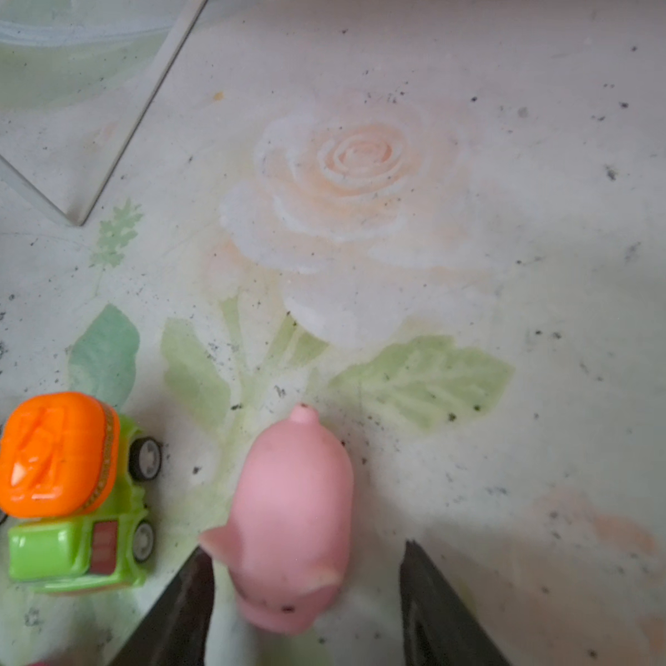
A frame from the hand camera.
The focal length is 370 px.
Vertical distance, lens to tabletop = 5 inches
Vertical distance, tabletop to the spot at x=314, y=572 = 1 inch
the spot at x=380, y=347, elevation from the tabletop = 0 inches
